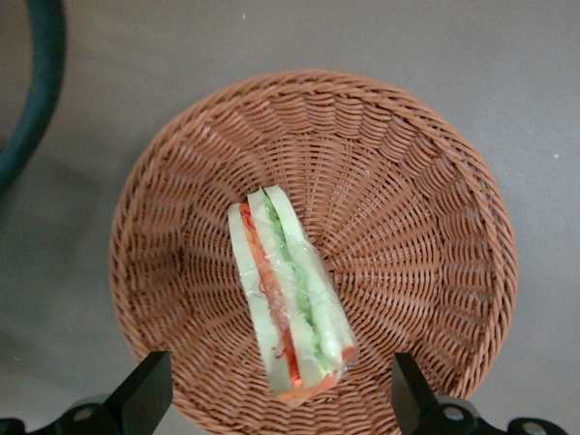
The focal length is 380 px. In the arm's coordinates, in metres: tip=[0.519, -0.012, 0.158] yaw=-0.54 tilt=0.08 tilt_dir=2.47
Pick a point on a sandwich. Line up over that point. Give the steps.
Sandwich: pixel (288, 295)
Where the gripper would land: (298, 315)
Offset right in the picture: about -0.007 m
Offset up in the picture: about 0.008 m
Picture right, in the arm's axes = (cos(yaw), sin(yaw)) = (cos(-0.54), sin(-0.54)) = (0.858, -0.514)
Picture up, in the arm's axes = (-sin(yaw), cos(yaw)) = (0.514, 0.858)
Move = offset right * picture right + offset up * picture up = -0.007 * (0.858, -0.514) + 0.008 * (0.514, 0.858) = (-0.002, 0.010) m
Goal = tip + move = (0.519, -0.012) + (-0.002, 0.010) = (0.517, -0.002) m
Length of the move = sqrt((-0.002)^2 + 0.010^2) = 0.010 m
Lined up before moving (within 0.02 m)? 0.010 < 0.02, so yes
